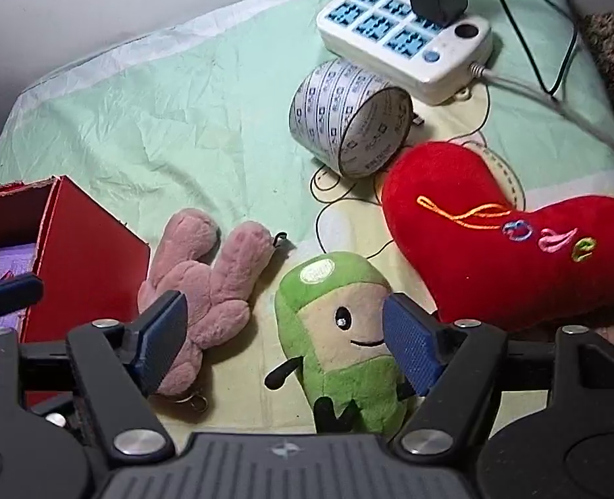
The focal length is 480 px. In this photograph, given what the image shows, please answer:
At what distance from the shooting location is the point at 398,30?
0.405 meters

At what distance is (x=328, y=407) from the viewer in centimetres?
24.9

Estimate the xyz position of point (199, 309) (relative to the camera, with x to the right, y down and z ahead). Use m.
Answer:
(-0.078, 0.045, 0.355)

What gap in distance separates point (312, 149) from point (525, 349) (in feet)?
0.988

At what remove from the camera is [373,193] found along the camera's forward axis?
15.32 inches

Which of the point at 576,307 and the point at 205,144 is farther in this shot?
the point at 205,144

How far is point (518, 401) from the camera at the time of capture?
280 mm

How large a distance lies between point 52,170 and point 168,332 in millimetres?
514

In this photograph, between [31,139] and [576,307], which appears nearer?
[576,307]

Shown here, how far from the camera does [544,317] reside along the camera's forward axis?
275 millimetres

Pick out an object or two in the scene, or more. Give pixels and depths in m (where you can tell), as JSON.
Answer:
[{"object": "green plush doll", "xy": [342, 346], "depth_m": 0.279}, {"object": "red heart pillow", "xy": [513, 228], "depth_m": 0.272}, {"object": "white power strip", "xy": [405, 37], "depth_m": 0.399}, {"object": "red box", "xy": [26, 234]}]

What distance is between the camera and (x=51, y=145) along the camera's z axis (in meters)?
0.563

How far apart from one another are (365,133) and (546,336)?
195mm

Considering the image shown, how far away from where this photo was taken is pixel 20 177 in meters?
0.560

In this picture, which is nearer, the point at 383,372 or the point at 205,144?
the point at 383,372

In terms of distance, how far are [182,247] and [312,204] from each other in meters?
0.111

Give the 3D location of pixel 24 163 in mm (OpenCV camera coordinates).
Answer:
(-376, -104, 570)

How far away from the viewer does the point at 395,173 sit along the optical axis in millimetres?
334
